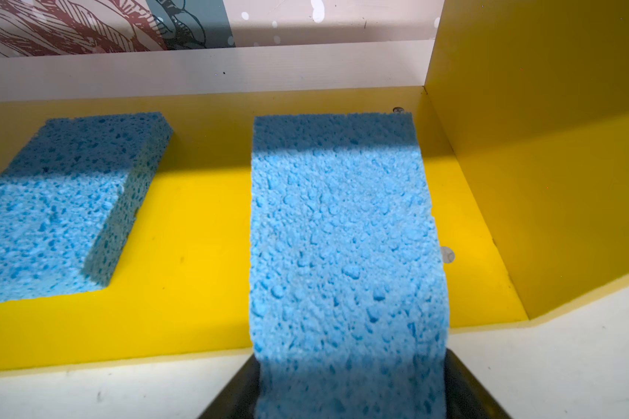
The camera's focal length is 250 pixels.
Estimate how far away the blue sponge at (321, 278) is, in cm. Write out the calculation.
Physical size ~ 7.2 cm
Edge pixels: (249, 280), (444, 277)
Size in the image = sqrt((444 - 249)**2 + (280 - 277)**2) = 195 px
Depth = focal length * physical size / size in the image = 250 * 7.2 / 195 = 9.2 cm
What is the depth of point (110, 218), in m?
0.132
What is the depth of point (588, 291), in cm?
9.2
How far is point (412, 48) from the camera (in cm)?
30.5
